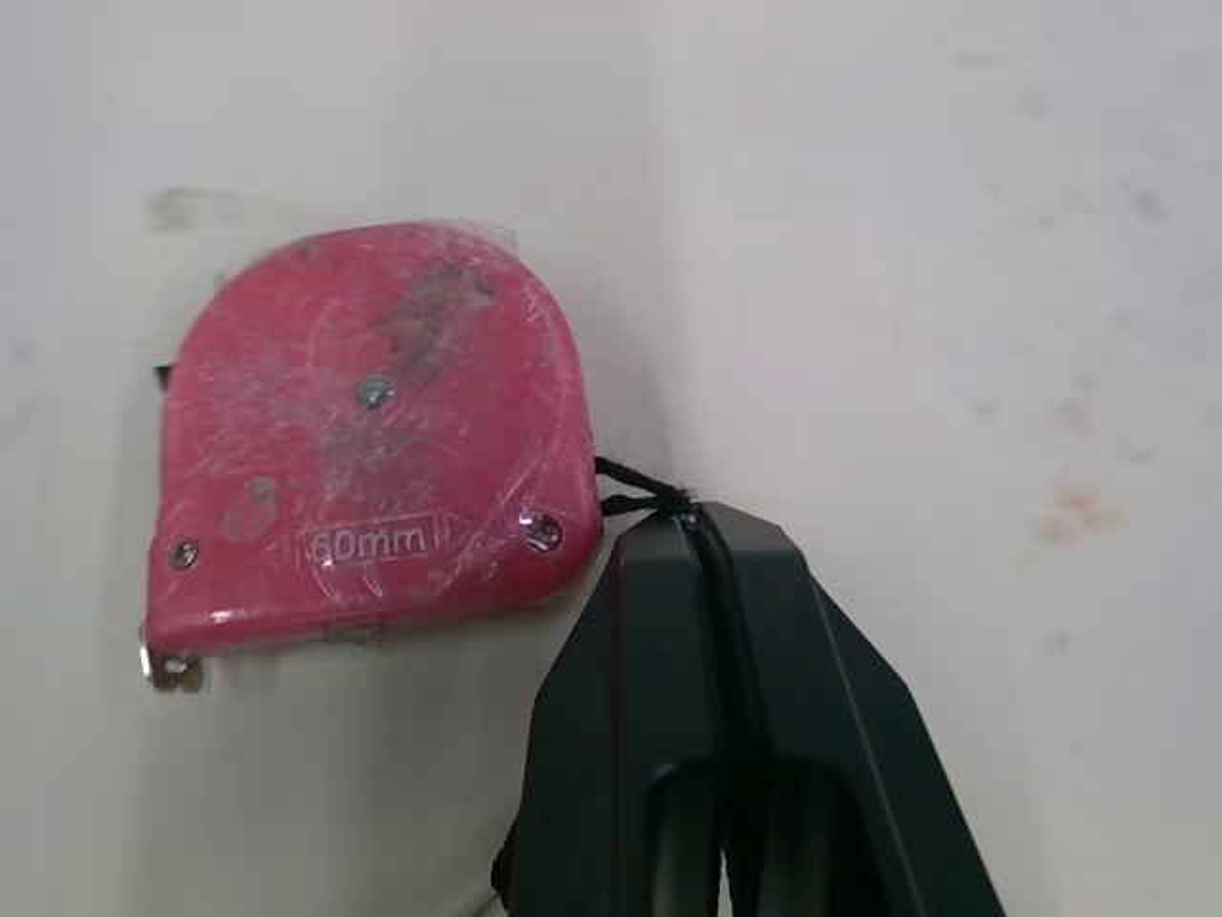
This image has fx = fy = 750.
The width of the tape measure is 52mm.
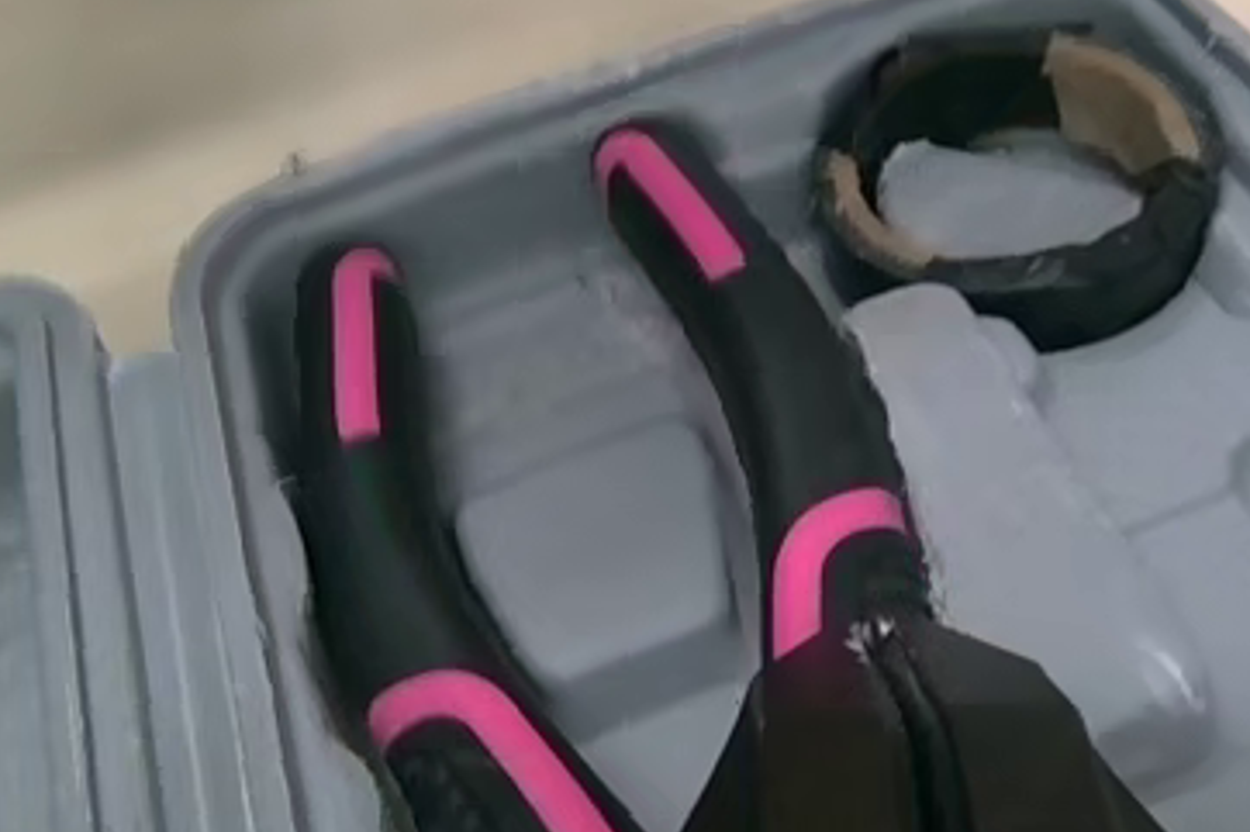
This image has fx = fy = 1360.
The width of the black tape roll is 42mm.
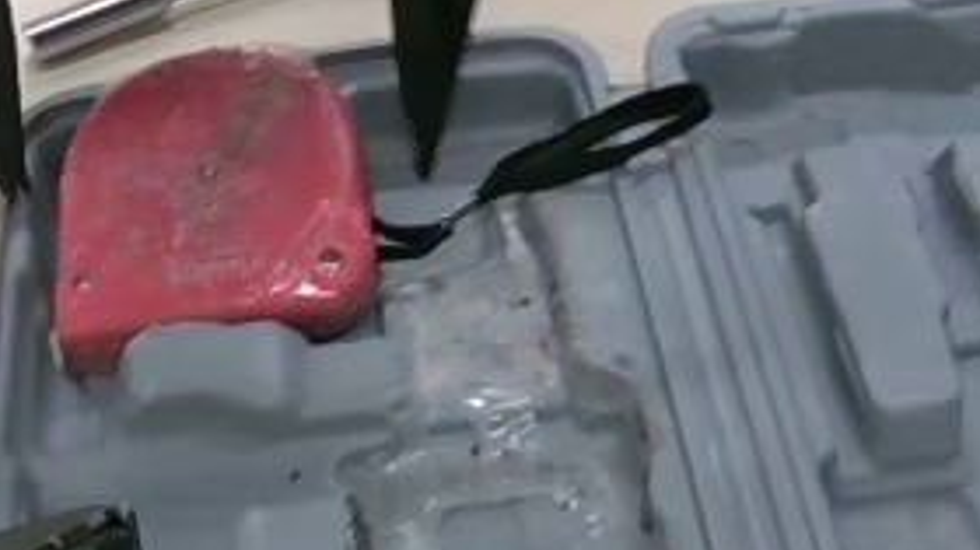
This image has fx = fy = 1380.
The width of the red tape measure is 59mm.
